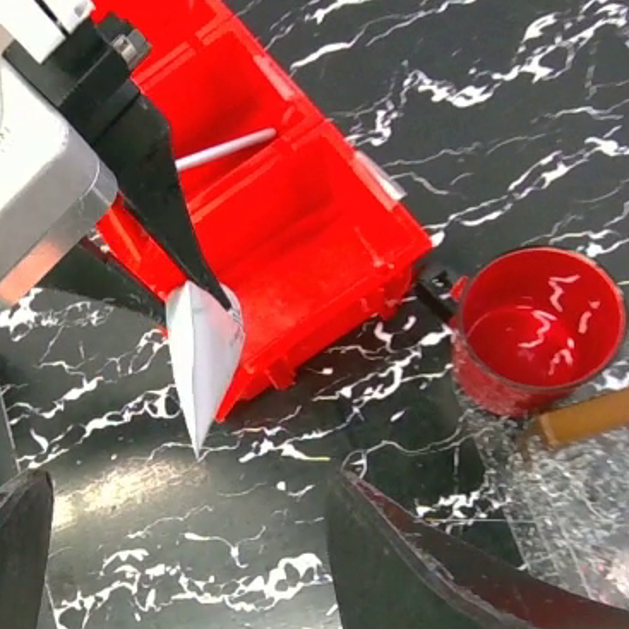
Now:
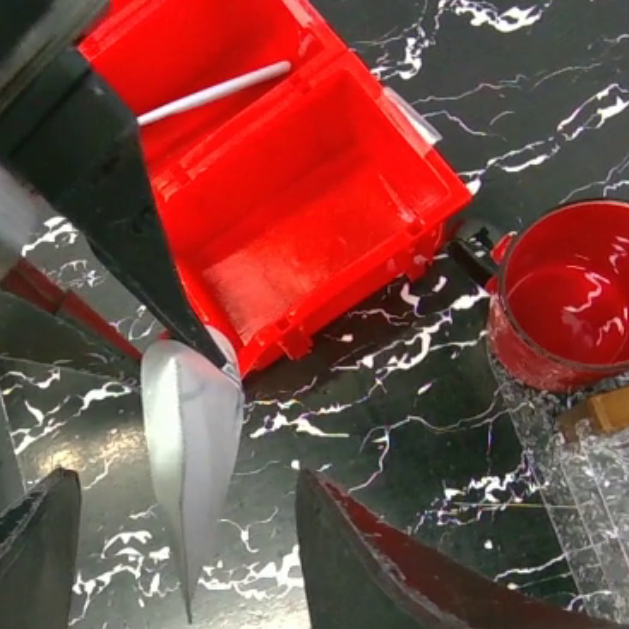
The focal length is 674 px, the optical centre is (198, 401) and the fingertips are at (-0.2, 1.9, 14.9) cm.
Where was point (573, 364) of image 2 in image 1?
[526, 387]
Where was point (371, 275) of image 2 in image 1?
[347, 311]
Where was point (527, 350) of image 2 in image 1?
[486, 378]
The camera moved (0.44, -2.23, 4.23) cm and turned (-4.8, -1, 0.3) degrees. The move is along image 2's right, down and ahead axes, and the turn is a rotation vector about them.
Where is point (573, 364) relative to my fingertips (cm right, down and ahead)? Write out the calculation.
Match in image 1: (526, 387)
Lens distortion: small
Corrected for the turn = (526, 387) rotated by (4.8, 1, -0.3) degrees = (542, 328)
Shift in y = 328 − 364 = -36 px
Pixels from centre = 328 − 401 = -73 px
Depth = (focal length × move down − pixels from centre × move ahead) ÷ shift = (674 × (-2.23) − (-73) × 4.23) ÷ (-36) = (-1503.02 − (-308.79)) ÷ (-36) = -1194.23 ÷ (-36) = 33.2 cm
Right of the camera ≈ 18.7 cm
Down from the camera ≈ -1.8 cm
From the fingertips = (right, down, depth) − fingertips = (18.7, -1.8, 33.2) − (-0.2, 1.9, 14.9) = (18.9, -3.7, 18.3) cm
Is that point where the fingertips would close? no
